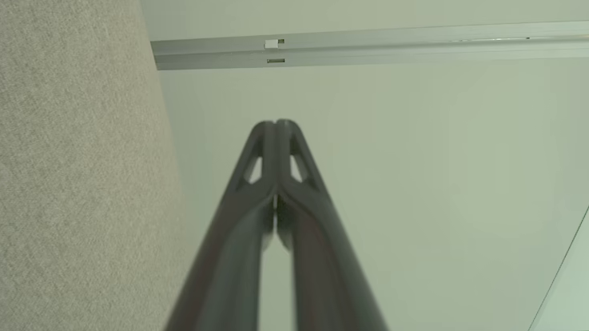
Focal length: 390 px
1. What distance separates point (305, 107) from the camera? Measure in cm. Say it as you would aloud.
seventy-nine centimetres
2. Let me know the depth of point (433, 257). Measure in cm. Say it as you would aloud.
one hundred six centimetres
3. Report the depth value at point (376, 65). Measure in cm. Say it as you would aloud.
seventy-two centimetres
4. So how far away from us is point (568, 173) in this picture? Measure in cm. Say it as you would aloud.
eighty-eight centimetres
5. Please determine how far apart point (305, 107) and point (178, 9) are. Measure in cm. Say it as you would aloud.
thirty-one centimetres
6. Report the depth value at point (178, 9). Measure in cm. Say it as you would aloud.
sixty-six centimetres
